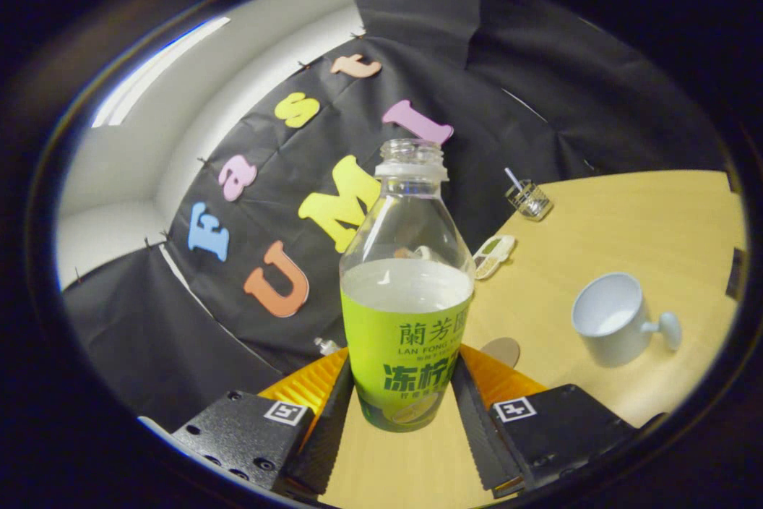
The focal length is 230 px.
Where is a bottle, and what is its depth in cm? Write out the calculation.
Location: (405, 262)
Endpoints: (340, 285), (473, 285)
Span in pixels = 473 - 340 = 133 px
Actual span ~ 5.4 cm
Depth = focal length * actual span / span in pixels = 230 * 5.4 / 133 = 9.3 cm
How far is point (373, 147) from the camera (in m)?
0.82
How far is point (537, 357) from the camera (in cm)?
23.4
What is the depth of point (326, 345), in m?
0.62
